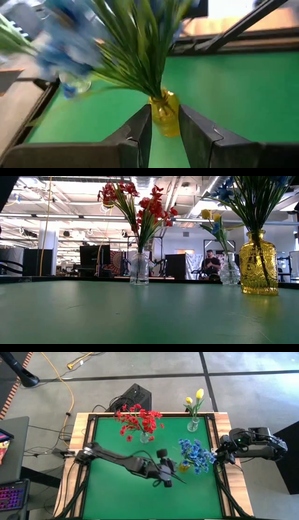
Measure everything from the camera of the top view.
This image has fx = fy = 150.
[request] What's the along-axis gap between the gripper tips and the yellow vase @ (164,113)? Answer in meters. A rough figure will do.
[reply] about 0.12 m
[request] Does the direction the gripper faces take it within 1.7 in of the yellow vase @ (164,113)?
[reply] no
